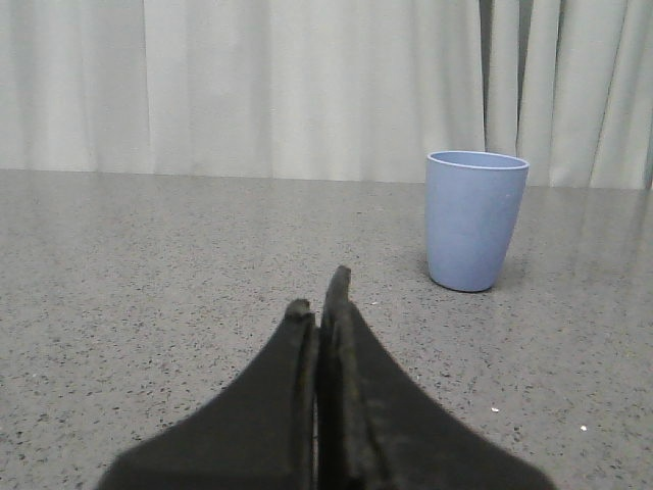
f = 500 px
What's the distance to the point at 419,377 from the camera position? In inches, please. Round it.
~12 inches.
Judging from the image, how far is the point at 26,79 from the point at 582,175? In inches, please. Round it.
~34 inches.
what depth is the point at 26,79 at
In inches, please. Round it.
~28 inches.
